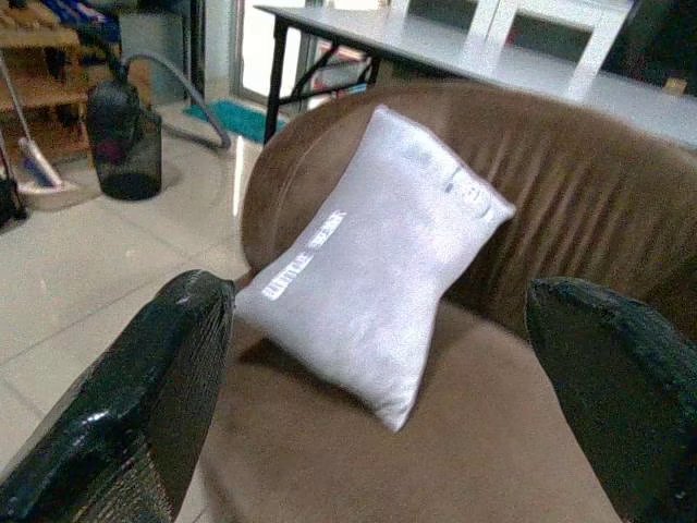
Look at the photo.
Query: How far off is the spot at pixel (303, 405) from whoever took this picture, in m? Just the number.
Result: 0.561
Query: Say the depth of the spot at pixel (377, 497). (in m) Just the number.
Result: 0.494
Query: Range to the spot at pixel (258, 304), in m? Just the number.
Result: 0.525
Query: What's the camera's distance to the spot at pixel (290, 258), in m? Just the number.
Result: 0.565
